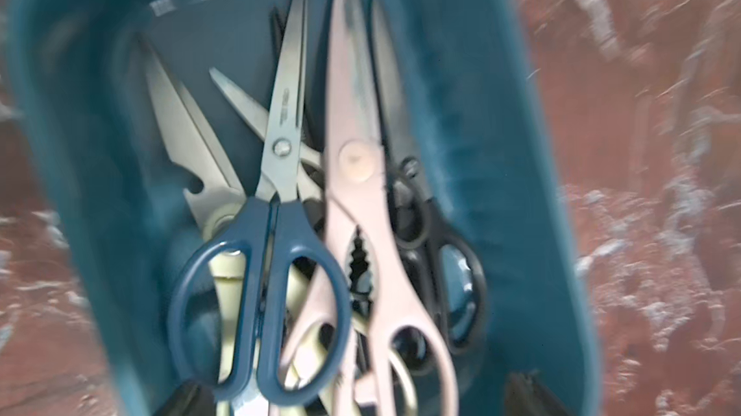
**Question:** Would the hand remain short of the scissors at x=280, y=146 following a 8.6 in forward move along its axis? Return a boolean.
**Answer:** false

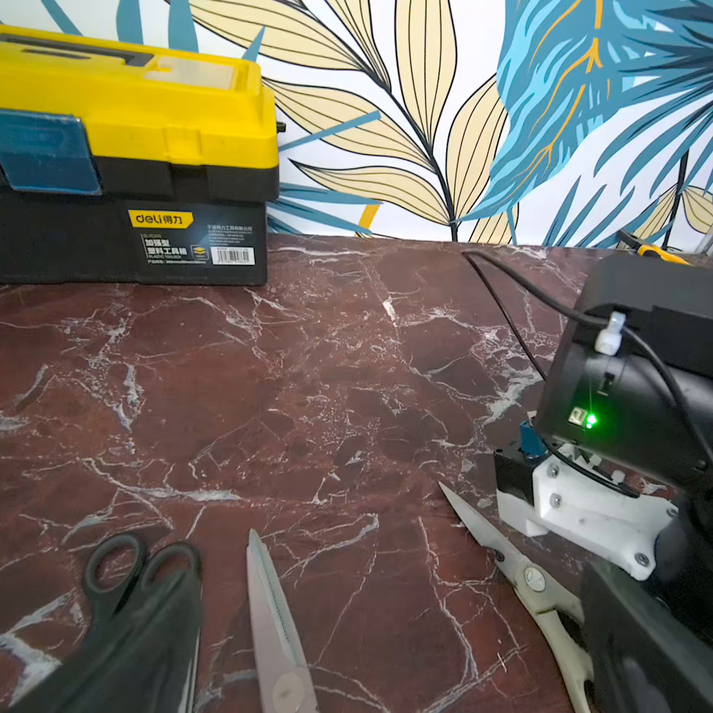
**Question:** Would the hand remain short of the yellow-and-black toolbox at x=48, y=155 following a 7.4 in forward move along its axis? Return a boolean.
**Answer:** true

